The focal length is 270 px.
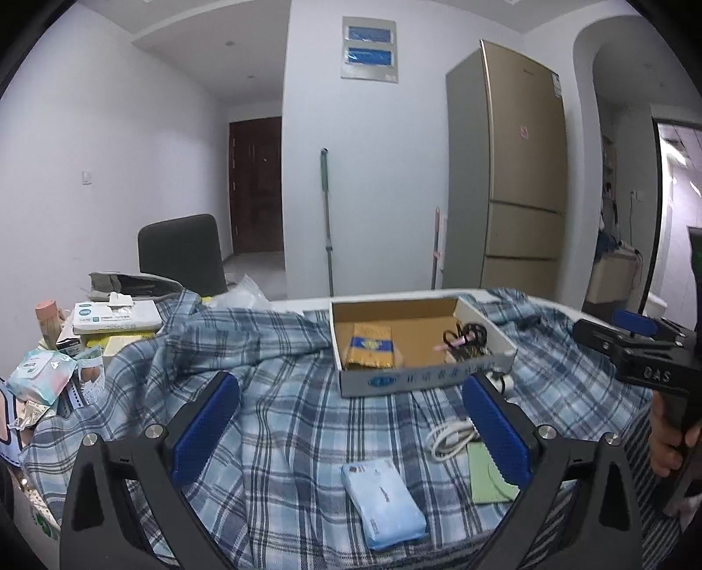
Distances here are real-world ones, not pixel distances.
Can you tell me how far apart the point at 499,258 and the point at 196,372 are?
47.95 inches

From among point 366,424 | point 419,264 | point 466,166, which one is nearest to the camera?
point 366,424

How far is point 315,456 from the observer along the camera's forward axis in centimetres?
21.7

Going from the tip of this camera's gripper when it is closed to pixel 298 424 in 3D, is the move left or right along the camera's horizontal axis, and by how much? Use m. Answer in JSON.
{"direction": "left", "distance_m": 0.052}

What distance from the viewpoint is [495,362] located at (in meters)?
0.308

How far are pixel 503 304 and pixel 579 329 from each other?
1.120 feet

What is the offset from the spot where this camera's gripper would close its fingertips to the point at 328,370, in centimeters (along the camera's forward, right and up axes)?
(21.9, -2.9, -6.4)

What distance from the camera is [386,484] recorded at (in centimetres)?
16.8

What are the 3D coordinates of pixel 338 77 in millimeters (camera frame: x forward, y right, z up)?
(1148, -71, 1230)

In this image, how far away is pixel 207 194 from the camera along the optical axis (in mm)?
2936

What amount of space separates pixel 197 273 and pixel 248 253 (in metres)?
3.347

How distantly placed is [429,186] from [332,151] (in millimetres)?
590

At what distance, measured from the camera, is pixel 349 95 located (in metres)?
1.200

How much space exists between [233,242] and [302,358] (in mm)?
4158

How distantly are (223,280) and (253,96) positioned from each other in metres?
3.431

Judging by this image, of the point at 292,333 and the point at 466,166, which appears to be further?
the point at 466,166

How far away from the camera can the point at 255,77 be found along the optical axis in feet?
7.524

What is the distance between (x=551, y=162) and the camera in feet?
3.026

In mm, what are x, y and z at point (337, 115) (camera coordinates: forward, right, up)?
(1244, -74, 990)

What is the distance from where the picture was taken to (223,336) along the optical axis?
0.334 meters

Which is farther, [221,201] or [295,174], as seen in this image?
[221,201]

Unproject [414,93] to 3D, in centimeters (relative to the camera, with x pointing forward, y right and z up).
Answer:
(120.9, 36.9, 117.4)

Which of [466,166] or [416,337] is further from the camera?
[466,166]

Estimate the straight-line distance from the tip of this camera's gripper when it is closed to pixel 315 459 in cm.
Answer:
14.6

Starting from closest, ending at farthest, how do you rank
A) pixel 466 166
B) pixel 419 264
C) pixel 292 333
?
1. pixel 292 333
2. pixel 466 166
3. pixel 419 264

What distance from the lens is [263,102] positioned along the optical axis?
10.485 ft

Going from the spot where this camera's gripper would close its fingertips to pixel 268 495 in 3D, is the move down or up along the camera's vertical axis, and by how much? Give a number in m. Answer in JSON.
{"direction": "down", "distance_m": 0.130}
